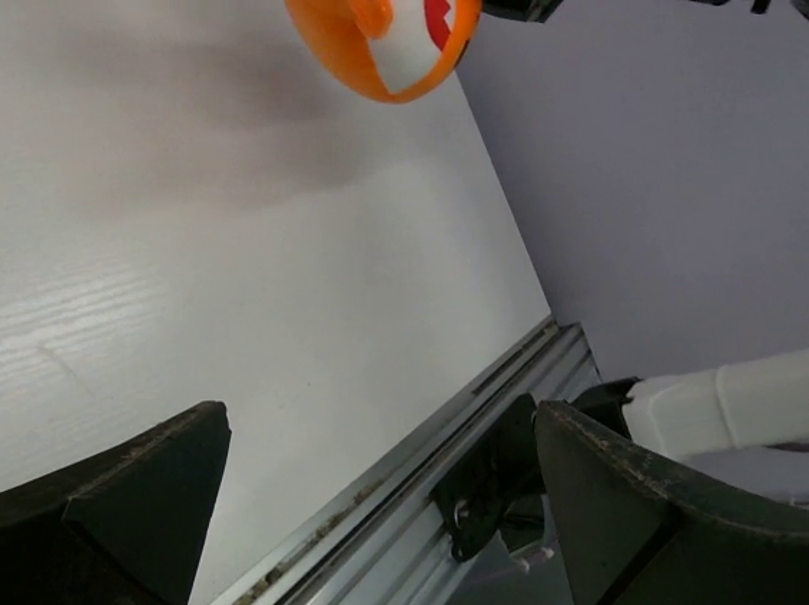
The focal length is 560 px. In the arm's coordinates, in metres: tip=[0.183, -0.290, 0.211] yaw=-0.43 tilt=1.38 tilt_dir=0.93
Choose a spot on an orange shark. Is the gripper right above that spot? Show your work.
Orange shark: at (391, 50)
Going straight down, the gripper lands at: (95, 494)
Error right in the picture ≈ 0.056 m
Error up in the picture ≈ 0.233 m
Picture right, in the arm's axes = (cos(yaw), sin(yaw)) = (cos(-0.43), sin(-0.43)) = (0.909, -0.417)
Picture up, in the arm's axes = (-sin(yaw), cos(yaw)) = (0.417, 0.909)
Move = error right · picture right + error up · picture up = 0.056 · (0.909, -0.417) + 0.233 · (0.417, 0.909) = (0.148, 0.188) m
New position = tip + move = (0.183, -0.290) + (0.148, 0.188) = (0.331, -0.102) m
Length of the move = √(0.148² + 0.188²) = 0.239 m
Lined up (within 0.02 m)? 0.239 ≥ 0.02, so no
